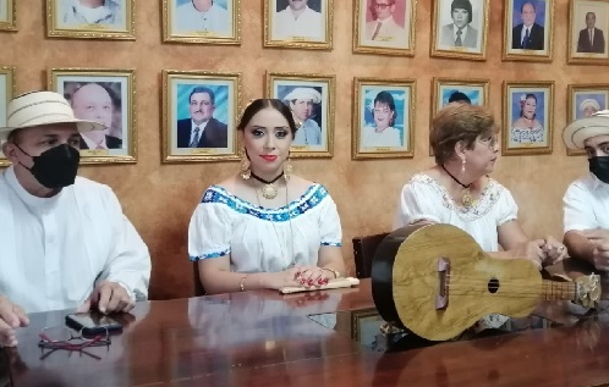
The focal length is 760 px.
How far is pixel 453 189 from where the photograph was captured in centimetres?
341

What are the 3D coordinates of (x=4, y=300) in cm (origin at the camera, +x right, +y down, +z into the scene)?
(-80, 29, 206)

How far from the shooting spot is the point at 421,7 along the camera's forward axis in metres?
4.40

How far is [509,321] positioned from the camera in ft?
7.15

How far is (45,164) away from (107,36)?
1.12 metres

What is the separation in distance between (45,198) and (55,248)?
18 centimetres

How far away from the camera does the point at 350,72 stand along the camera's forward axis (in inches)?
166

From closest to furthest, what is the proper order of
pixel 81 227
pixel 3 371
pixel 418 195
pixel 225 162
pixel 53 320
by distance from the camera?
1. pixel 3 371
2. pixel 53 320
3. pixel 81 227
4. pixel 418 195
5. pixel 225 162

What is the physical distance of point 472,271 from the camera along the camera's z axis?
2.10 metres

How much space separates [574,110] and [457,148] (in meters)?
1.94

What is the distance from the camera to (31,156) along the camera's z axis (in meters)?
2.68

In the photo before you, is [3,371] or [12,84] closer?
[3,371]

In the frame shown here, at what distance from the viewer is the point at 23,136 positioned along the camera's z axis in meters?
2.70

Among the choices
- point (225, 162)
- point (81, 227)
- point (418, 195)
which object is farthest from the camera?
point (225, 162)

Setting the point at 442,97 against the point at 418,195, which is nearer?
the point at 418,195

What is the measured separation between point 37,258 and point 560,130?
3.48 meters

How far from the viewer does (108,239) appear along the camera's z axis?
9.43 ft

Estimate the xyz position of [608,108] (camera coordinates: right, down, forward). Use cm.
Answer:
(203, -57, 503)

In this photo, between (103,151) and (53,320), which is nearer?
(53,320)

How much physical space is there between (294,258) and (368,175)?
1.17 metres

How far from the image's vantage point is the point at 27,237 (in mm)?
2734

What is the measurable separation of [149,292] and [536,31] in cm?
285

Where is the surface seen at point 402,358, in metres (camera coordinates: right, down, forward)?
(0.24, 0.40, 1.84)
